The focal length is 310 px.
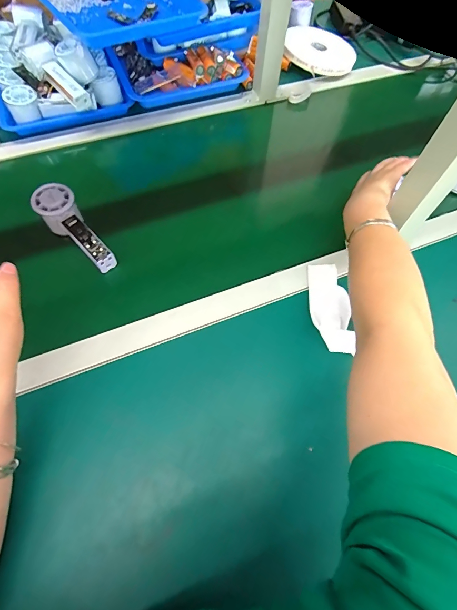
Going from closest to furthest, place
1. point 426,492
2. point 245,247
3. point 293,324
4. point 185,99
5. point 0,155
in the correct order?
point 426,492 → point 293,324 → point 0,155 → point 185,99 → point 245,247

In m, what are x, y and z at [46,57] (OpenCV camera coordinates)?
(-0.333, -0.454, 0.575)

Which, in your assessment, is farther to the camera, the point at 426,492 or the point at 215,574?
the point at 215,574

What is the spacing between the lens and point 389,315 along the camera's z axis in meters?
0.270

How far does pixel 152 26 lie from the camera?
565 millimetres

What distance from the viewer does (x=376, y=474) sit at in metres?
0.191

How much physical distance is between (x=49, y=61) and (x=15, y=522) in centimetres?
72.0

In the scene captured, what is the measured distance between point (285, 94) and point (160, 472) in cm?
77.6

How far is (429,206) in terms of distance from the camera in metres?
0.408

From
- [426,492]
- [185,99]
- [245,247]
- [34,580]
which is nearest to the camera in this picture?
[426,492]

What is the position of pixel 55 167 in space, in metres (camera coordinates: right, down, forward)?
(-0.363, -0.288, 0.660)

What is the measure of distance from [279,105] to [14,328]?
2.316 feet

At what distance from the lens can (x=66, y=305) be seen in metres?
0.522

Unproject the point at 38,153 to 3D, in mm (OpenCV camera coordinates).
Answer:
(-373, -298, 616)

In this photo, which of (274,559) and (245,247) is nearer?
(274,559)

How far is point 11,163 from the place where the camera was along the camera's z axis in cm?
60.4

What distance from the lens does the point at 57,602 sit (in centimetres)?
30.2

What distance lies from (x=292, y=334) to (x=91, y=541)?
0.328m

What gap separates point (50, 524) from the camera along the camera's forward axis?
12.88 inches

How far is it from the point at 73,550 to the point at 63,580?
0.079ft

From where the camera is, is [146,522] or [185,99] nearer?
[146,522]

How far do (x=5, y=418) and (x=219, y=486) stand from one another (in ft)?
0.766

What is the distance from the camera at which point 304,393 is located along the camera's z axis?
0.404 meters
